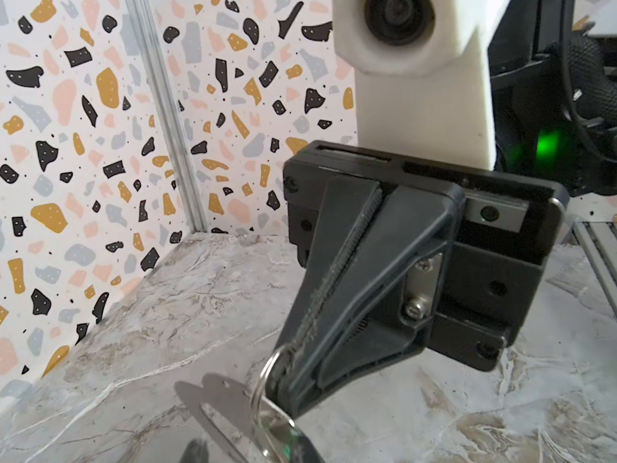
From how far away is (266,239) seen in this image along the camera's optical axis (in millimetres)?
794

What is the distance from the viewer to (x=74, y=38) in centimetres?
59.5

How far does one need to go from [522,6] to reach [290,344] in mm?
165

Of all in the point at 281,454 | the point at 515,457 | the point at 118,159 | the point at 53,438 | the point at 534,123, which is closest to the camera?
the point at 281,454

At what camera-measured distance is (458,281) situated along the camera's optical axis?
15.9 cm

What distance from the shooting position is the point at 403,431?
40.8 centimetres

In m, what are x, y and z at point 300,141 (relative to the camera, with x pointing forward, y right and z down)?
(0.772, -0.024, -0.164)

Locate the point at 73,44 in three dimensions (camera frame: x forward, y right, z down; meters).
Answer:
(0.592, -0.395, -0.292)

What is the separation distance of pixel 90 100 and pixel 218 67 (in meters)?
0.251

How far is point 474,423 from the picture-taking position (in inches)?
16.21

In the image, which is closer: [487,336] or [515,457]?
[487,336]

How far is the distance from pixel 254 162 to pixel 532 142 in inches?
25.25

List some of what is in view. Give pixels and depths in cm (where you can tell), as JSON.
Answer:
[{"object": "ring", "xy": [265, 388]}, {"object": "plate", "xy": [217, 402], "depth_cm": 45.2}]

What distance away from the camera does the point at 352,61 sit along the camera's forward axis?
121mm

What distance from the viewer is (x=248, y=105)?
76.5 cm

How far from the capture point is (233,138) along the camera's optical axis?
80.6cm

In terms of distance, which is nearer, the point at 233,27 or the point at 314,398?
the point at 314,398

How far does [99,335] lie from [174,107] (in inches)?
18.49
